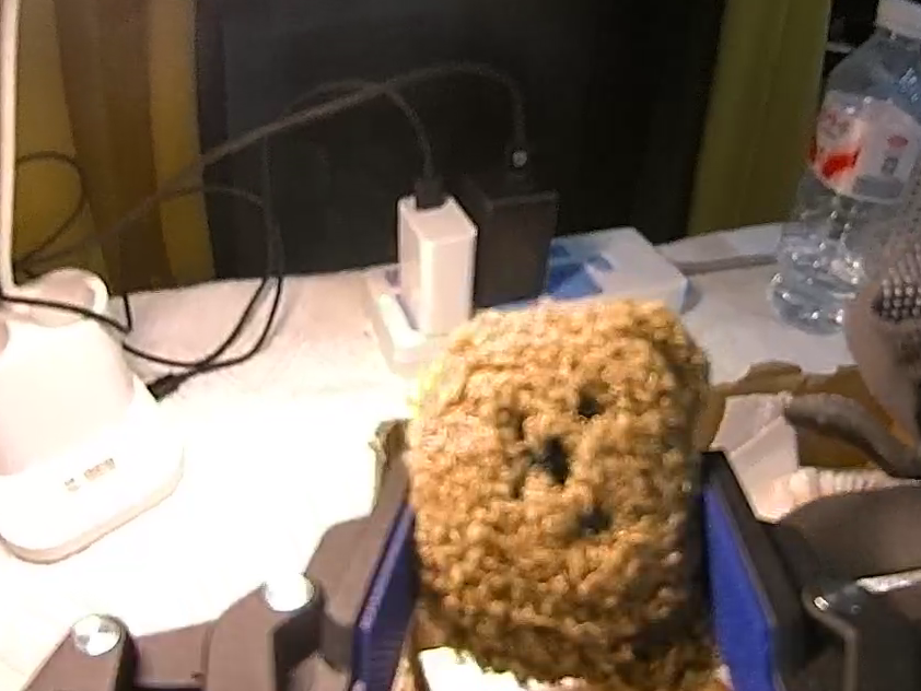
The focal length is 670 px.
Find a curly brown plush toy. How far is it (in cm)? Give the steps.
Position in the image: (552, 431)
Endpoints: (416, 511), (690, 503)
Apparent size = √((690 − 416)² + (511 − 503)²) = 274 px
True size ≈ 4.3 cm
Distance from the camera = focal length × true size ÷ apparent size = 670 × 4.3 ÷ 274 = 10.5 cm
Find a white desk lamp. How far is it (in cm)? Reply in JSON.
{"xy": [60, 441], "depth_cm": 23.4}
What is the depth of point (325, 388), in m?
0.323
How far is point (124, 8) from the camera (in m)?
0.343
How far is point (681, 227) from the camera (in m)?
1.103
